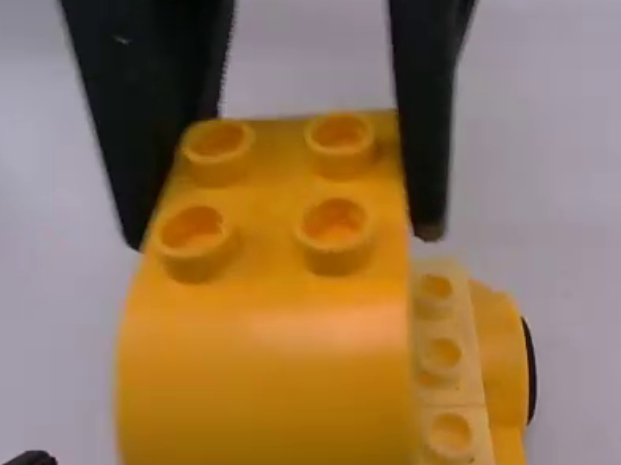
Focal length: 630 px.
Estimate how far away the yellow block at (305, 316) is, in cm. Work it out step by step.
Real size ~ 3.1 cm
Edges: (122, 324), (407, 313)
Size in pixels = sqrt((407 - 122)**2 + (324 - 313)**2) = 285 px
Depth = focal length * real size / size in pixels = 630 * 3.1 / 285 = 6.9 cm
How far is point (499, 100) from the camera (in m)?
0.255
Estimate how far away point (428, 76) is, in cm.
7.7
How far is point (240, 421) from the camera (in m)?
0.066
